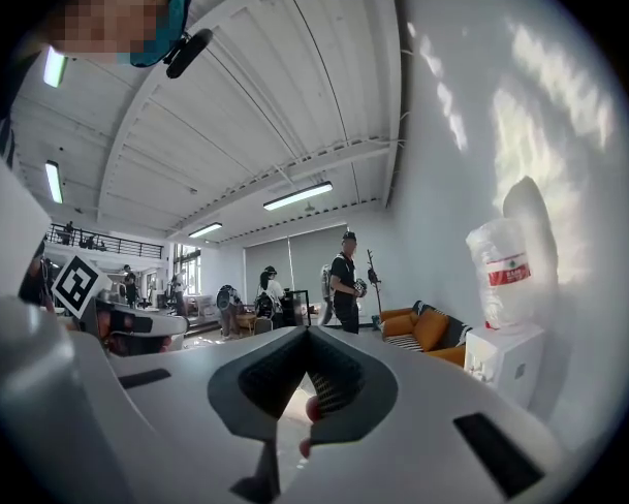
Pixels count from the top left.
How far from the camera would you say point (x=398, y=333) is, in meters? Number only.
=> 1.726
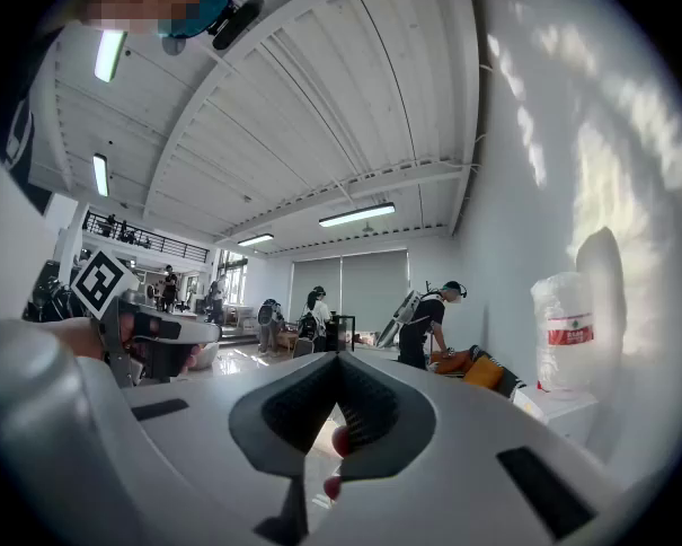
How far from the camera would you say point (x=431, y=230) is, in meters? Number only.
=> 3.469
